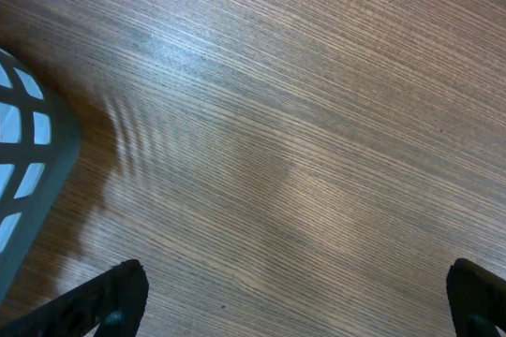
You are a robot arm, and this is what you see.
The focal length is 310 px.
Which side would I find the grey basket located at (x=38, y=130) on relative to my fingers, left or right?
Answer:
left
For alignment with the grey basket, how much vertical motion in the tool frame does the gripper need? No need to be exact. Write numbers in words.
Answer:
up by two centimetres
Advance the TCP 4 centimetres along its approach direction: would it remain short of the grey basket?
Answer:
yes
